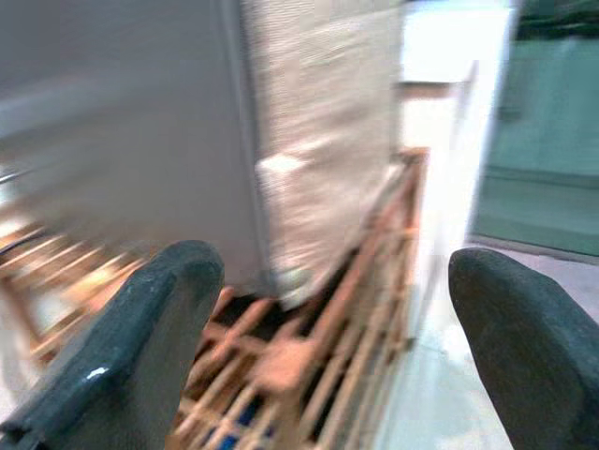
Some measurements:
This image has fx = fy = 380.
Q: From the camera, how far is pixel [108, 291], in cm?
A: around 40.5 cm
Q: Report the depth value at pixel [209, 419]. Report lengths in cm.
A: around 49.3 cm
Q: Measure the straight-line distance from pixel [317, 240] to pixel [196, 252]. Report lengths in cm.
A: around 25.6 cm
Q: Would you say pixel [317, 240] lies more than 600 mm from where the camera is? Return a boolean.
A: false
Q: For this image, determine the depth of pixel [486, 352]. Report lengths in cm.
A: around 8.3 cm
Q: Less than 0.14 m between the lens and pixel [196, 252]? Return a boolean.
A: true
